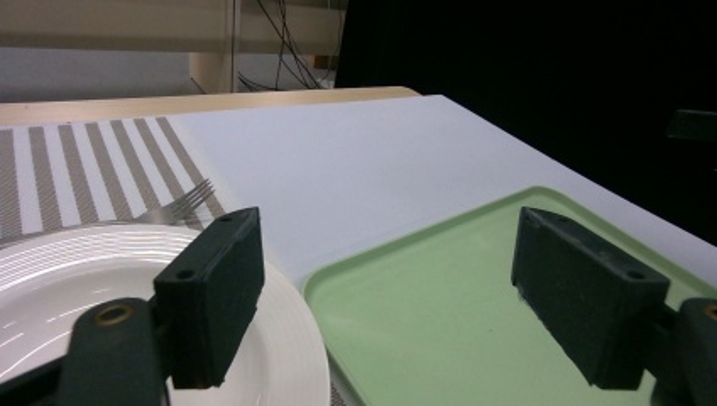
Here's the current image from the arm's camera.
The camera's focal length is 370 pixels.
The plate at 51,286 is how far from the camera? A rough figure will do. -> 206mm
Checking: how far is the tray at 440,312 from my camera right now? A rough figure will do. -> 285mm
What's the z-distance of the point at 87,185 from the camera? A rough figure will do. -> 314mm
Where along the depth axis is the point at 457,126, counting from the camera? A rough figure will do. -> 632mm
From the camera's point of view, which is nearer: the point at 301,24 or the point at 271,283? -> the point at 271,283
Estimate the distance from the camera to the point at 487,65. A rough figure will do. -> 1001mm
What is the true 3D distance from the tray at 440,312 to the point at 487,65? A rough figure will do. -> 901mm
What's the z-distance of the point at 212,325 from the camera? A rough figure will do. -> 62mm
